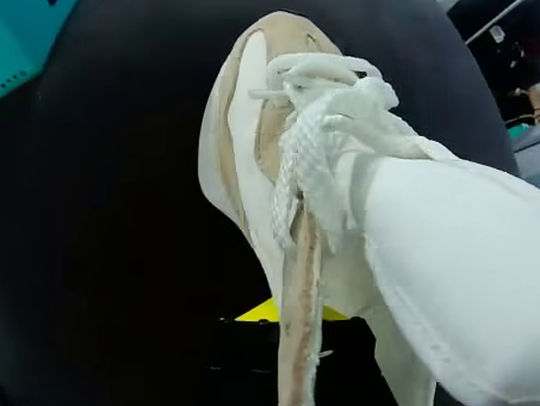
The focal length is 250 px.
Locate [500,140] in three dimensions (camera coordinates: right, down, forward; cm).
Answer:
(34.4, -9.4, 25.2)

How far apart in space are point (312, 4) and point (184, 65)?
176 mm

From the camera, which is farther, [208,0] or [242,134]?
[208,0]

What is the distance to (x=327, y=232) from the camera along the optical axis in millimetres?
74

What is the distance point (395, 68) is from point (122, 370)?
0.39m

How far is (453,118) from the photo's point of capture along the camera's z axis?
234mm

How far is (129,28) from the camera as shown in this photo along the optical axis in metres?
0.19

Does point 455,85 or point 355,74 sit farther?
point 455,85

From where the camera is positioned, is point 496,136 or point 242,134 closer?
point 242,134

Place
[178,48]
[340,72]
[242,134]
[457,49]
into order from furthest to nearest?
[457,49] → [178,48] → [242,134] → [340,72]

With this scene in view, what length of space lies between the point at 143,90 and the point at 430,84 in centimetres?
31.4

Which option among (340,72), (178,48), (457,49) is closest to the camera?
(340,72)

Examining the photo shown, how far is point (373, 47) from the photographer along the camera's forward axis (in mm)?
231

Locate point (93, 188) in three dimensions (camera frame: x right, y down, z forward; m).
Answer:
(-0.139, -0.011, 0.162)

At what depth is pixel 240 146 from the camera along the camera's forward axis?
0.12 meters

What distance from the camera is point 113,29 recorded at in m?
0.19

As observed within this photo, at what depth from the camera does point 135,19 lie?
0.19 metres

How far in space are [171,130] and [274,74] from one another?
0.351ft

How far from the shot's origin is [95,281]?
5.93 inches

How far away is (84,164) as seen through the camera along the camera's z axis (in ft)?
0.54

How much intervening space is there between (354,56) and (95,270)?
0.31 meters

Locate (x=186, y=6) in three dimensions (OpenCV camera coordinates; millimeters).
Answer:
(-98, -213, 204)

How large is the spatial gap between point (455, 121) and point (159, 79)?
0.33 metres
